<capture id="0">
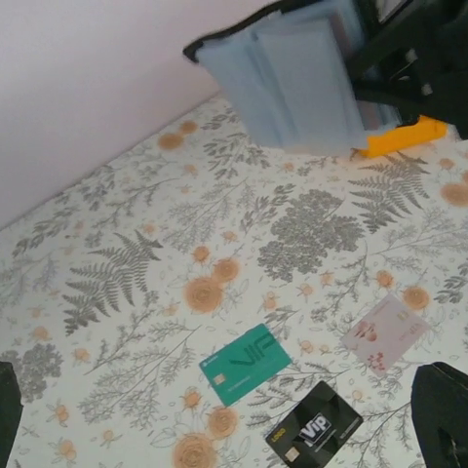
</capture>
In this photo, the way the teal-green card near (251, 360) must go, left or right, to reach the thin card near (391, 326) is right.
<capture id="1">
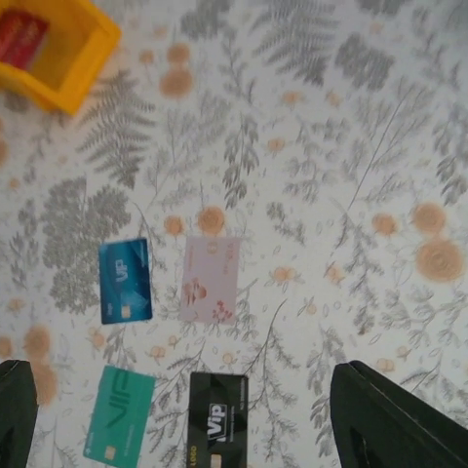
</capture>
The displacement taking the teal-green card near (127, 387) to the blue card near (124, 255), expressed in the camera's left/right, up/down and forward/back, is 0.7 cm left, 12.4 cm up and 3.9 cm forward.
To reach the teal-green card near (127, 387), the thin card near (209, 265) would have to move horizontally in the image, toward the left.
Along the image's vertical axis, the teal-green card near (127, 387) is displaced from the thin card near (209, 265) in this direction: down.
